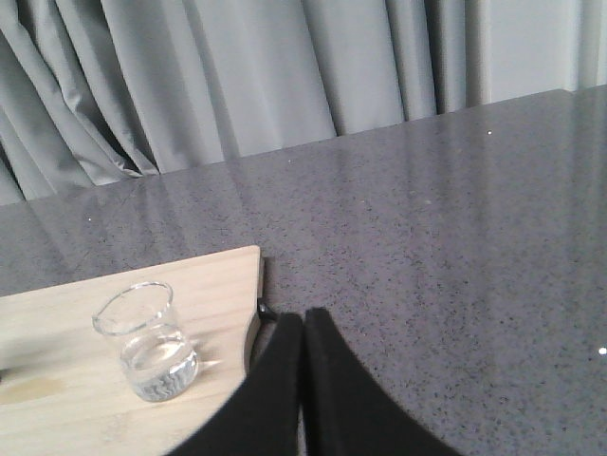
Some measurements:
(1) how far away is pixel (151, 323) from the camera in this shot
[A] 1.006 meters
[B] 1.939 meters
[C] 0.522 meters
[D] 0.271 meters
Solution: [D]
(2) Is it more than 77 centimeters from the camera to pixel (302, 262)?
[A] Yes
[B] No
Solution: [B]
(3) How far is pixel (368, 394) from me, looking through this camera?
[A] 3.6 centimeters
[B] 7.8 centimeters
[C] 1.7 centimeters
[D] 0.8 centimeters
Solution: [B]
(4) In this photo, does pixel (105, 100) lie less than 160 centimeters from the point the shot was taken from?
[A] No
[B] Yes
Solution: [B]
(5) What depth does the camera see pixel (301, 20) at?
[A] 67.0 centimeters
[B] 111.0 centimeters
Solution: [A]
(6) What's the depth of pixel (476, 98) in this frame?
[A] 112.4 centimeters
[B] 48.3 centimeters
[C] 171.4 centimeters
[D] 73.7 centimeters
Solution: [D]
